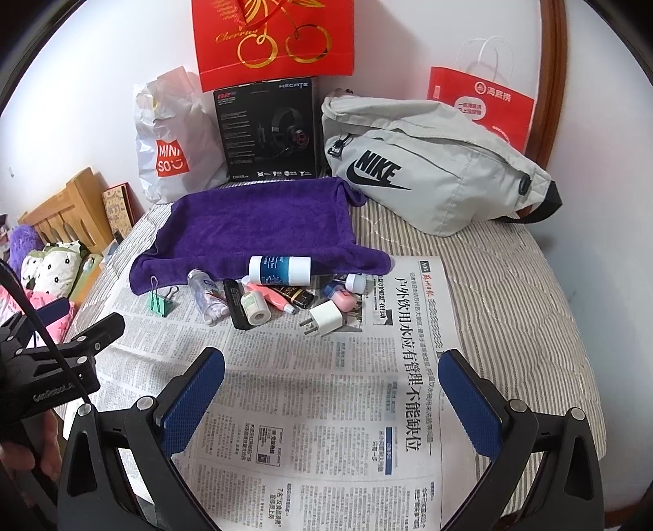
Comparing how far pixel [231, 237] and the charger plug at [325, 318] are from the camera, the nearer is the charger plug at [325, 318].
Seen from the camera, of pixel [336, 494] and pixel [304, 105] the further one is pixel [304, 105].
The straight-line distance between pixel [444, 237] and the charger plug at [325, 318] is 0.261 m.
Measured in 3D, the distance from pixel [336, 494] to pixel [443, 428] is 0.121 m.
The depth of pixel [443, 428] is 0.198 m.
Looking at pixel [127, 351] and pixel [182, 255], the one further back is pixel [182, 255].
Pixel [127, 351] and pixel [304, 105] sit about 0.511 m from each other.
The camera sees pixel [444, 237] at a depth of 0.393 m.
